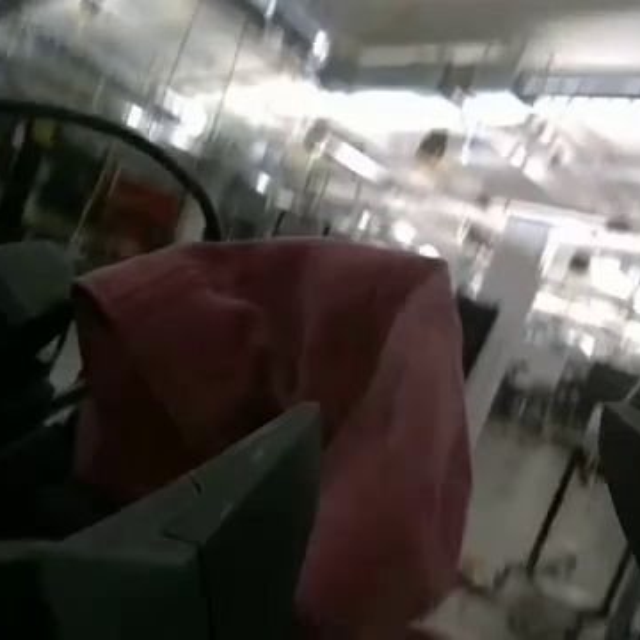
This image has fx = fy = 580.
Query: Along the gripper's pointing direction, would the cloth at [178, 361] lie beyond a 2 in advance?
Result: yes
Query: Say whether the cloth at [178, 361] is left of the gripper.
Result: yes
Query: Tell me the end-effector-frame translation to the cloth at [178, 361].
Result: 3.7 in left; 1.2 in down; 3.7 in forward
